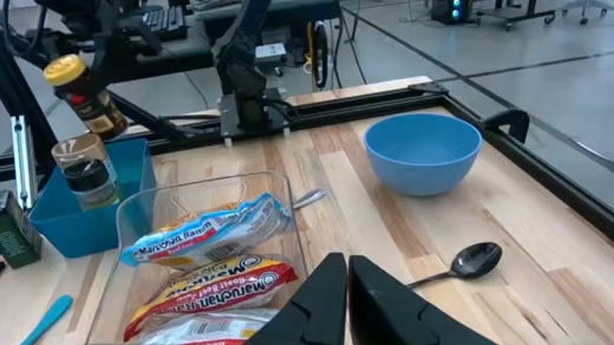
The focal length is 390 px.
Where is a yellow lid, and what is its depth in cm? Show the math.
Location: (66, 67)
Opposite edges: (46, 78), (81, 61)
Span in the image = √((81 - 46)² + (78 - 61)²) = 39 px
Actual span ≈ 4.6 cm
Distance = focal length × actual span / span in the image = 390 × 4.6 / 39 = 46.0 cm
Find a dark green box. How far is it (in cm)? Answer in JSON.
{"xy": [2, 221], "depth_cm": 43.9}
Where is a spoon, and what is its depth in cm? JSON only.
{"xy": [475, 261], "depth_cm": 39.0}
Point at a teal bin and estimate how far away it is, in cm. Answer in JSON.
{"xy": [79, 230], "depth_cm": 45.3}
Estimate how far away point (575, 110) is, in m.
2.622
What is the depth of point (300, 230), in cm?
48.7
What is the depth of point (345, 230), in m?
0.478
